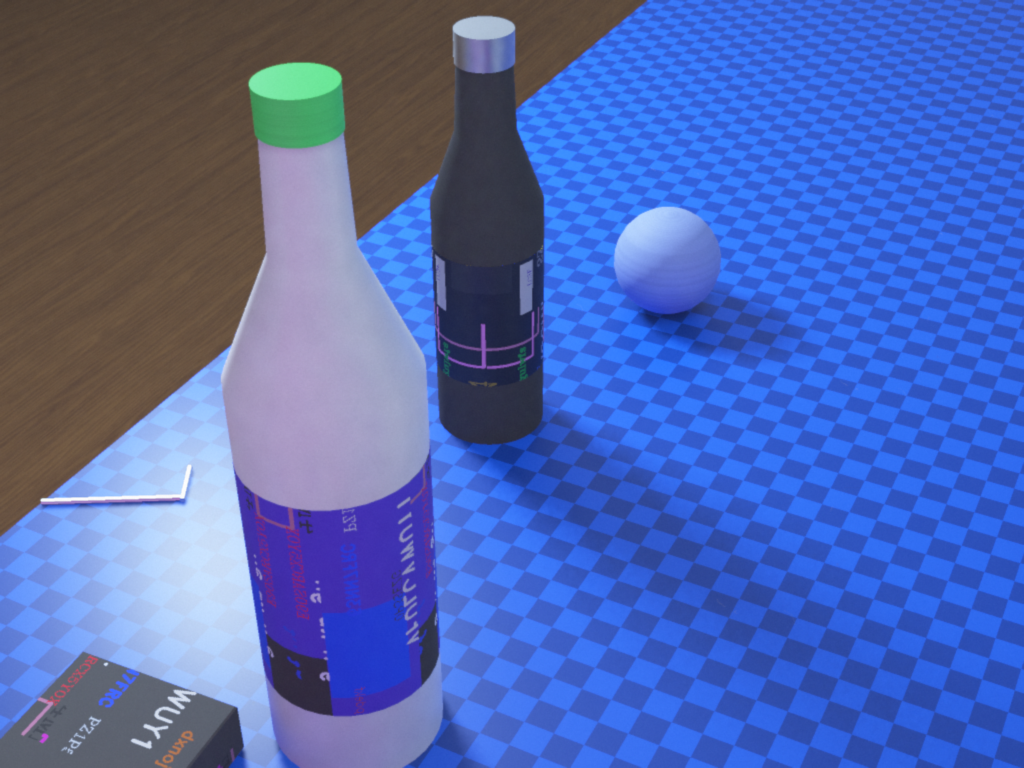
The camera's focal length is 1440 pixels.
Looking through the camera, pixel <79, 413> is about 205.8 cm away.
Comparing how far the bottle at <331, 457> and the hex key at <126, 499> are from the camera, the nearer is the bottle.
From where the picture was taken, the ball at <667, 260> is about 86.8 cm away.
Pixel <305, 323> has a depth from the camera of 49.6 cm.
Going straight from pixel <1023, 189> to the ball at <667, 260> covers 33.9 cm.
